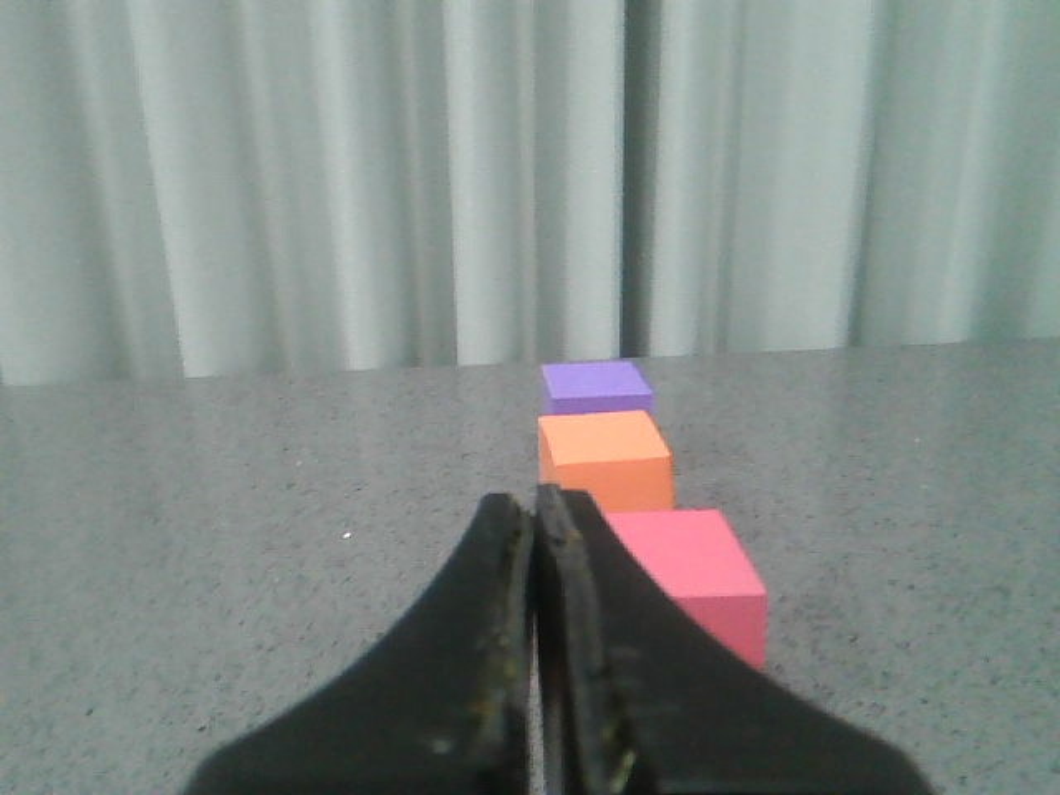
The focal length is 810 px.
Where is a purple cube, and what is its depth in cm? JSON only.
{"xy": [580, 388], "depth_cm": 49.3}
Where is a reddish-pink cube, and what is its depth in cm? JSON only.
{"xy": [689, 550], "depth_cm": 32.1}
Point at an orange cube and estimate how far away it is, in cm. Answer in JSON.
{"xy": [613, 454], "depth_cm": 40.0}
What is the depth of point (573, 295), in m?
0.726
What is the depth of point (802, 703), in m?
0.067
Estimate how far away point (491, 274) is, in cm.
70.1
